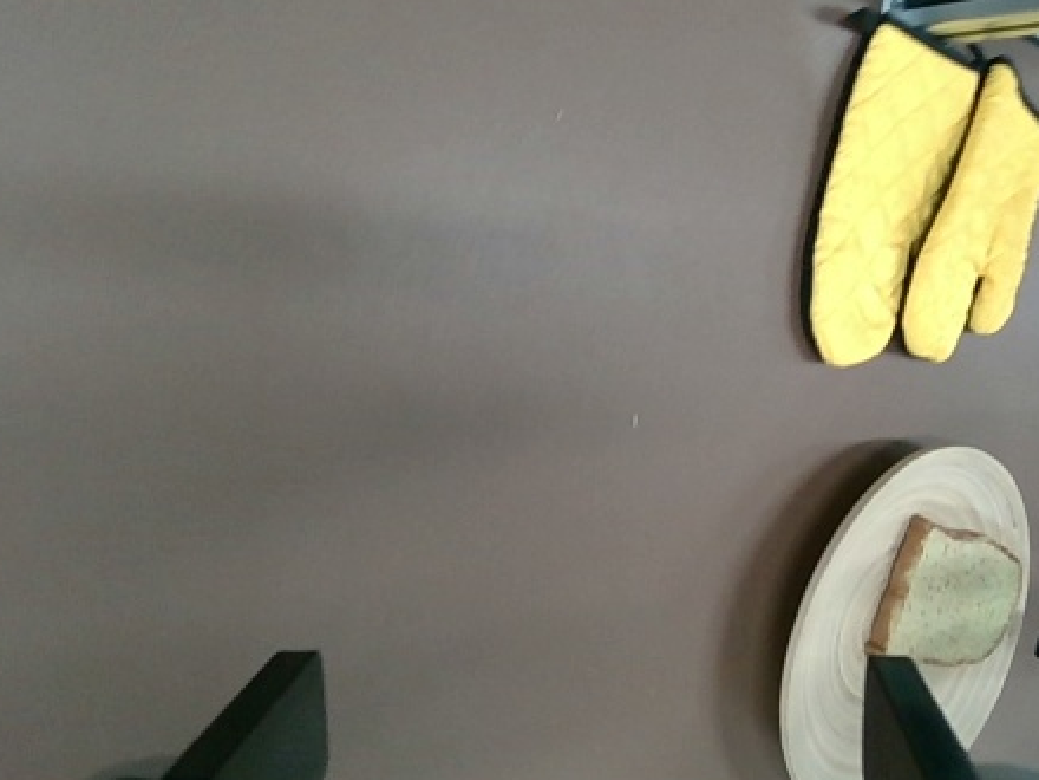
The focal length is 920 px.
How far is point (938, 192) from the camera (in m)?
0.66
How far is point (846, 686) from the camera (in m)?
0.69
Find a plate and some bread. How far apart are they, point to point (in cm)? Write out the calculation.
Plate: at (957, 488), depth: about 71.1 cm
Bread: at (952, 594), depth: about 71.8 cm
Difference across the image: about 8.5 cm
Depth difference = 71.8 - 71.1 = 0.7 cm
Straight-line distance = sqrt(difference across the image^2 + depth difference^2) = sqrt(8.5^2 + 0.7^2) = 8.5 cm
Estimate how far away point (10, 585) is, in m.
0.36
